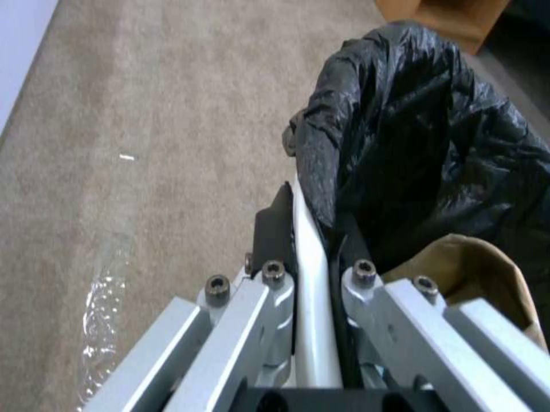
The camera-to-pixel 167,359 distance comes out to 2.7 in.
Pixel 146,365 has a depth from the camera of 2.6 in.
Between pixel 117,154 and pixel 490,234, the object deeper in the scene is pixel 117,154.
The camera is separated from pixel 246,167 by 23.1 in.
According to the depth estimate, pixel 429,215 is 8.2 in from the camera.
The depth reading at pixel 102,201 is 18.7 in.
